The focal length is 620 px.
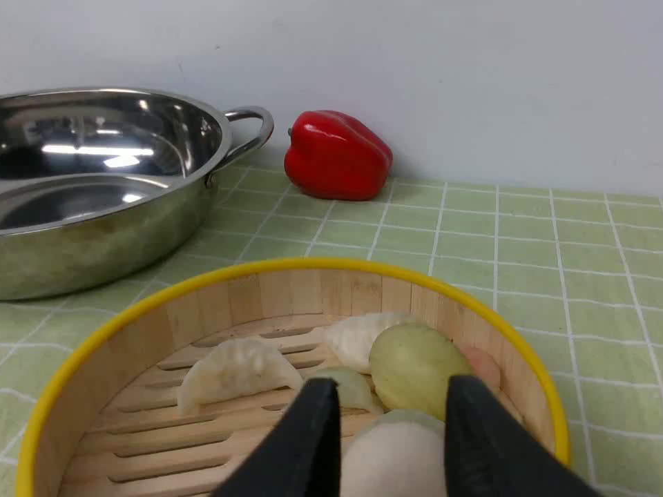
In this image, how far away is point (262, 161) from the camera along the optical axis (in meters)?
0.634

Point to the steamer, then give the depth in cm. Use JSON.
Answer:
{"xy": [244, 296], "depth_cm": 37.0}

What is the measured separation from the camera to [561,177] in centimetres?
56.9

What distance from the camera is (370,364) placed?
1.035 ft

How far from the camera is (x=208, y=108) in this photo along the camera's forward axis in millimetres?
538

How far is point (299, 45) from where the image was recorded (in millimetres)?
558

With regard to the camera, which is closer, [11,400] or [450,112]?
[11,400]

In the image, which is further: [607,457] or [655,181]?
[655,181]

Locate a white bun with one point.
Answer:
(396, 455)

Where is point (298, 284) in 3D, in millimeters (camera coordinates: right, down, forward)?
(-20, 22, 379)

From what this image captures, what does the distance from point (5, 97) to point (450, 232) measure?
0.400 metres

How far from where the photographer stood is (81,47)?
1.979 feet

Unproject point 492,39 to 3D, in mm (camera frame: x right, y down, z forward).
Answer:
(134, -173, 516)

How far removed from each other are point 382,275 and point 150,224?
0.532 ft

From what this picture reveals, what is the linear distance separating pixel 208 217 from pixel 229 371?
0.247 metres

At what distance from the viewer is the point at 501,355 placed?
1.045 ft

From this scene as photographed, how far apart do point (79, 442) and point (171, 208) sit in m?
0.177

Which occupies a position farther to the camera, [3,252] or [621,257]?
[621,257]

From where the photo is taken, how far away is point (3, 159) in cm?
57.8
